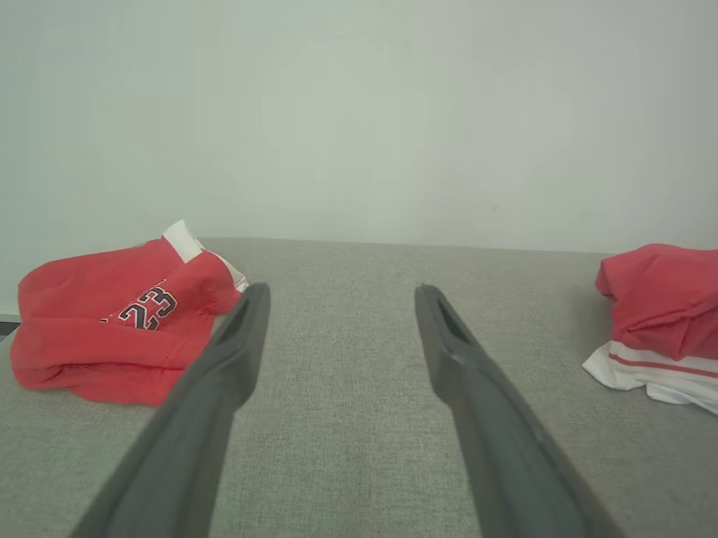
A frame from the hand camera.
How far off is pixel (529, 342) from whoever took this picture?
11.9 in, roughly.
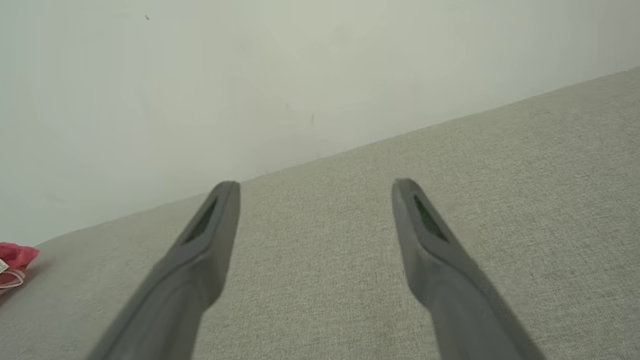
How far off is pixel (615, 341) from whoever took this picture?
6.9 in, roughly.
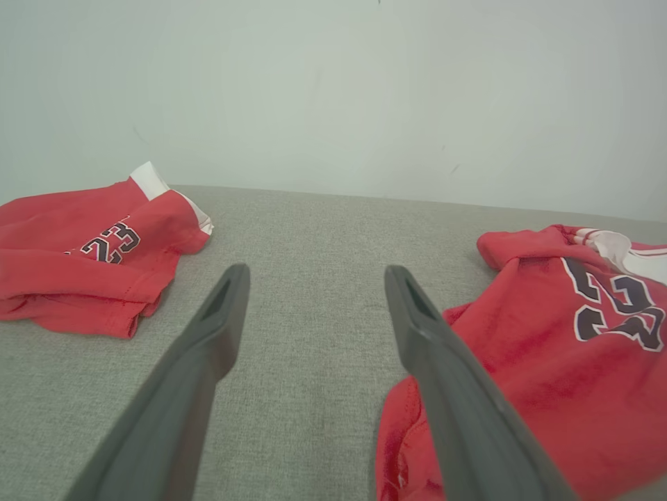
How far off is pixel (49, 336) from whoever took this picture?
8.2 in, roughly.
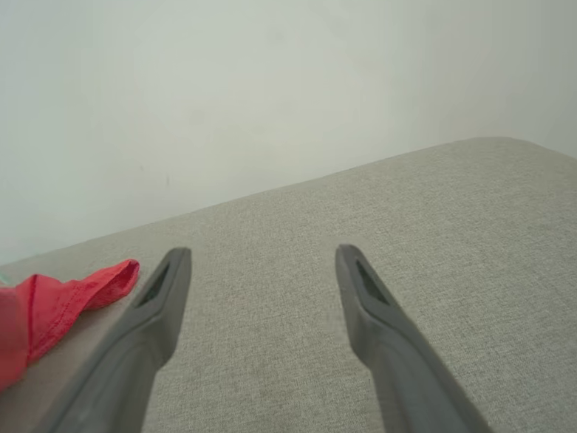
How far off is pixel (169, 410) from whoever took this picture?
7.9 in, roughly.
